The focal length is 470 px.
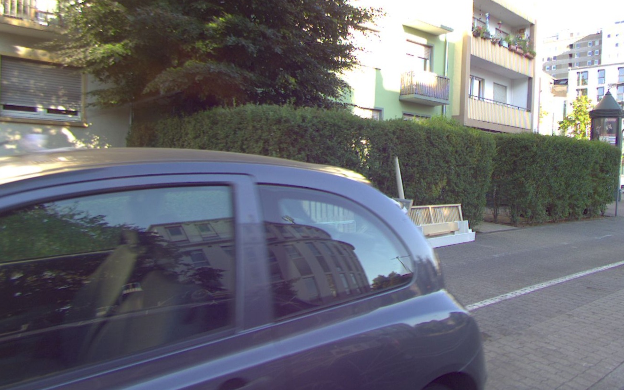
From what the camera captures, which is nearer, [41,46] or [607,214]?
[41,46]

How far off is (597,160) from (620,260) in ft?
24.6

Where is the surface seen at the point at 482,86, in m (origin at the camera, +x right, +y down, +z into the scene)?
(8.82, -5.39, 23.42)

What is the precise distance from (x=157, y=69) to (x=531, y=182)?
30.2 ft

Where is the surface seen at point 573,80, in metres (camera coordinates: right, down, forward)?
(43.71, -18.39, 74.50)

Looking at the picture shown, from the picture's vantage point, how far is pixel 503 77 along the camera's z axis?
80.3 ft

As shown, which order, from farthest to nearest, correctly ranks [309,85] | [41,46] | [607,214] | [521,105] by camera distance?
[521,105]
[607,214]
[41,46]
[309,85]

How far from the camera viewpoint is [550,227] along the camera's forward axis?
37.7 ft

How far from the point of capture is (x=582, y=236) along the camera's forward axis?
1007 cm

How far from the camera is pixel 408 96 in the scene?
18570 millimetres

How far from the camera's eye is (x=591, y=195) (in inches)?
564

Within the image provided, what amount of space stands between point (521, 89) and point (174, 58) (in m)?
21.6

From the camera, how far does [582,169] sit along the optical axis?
523 inches

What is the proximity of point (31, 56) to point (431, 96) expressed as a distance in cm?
1347

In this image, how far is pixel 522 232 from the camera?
33.9 feet

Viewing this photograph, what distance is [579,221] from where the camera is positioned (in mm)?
12558

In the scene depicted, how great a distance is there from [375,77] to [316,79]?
26.0 feet

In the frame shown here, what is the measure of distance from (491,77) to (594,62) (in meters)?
62.1

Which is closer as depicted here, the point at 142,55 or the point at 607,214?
the point at 142,55

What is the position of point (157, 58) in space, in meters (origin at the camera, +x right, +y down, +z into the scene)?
(-3.19, -2.72, 9.96)

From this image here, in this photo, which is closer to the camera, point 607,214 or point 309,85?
point 309,85

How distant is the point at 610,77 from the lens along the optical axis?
7014cm

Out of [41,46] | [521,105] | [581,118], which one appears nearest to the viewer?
[41,46]
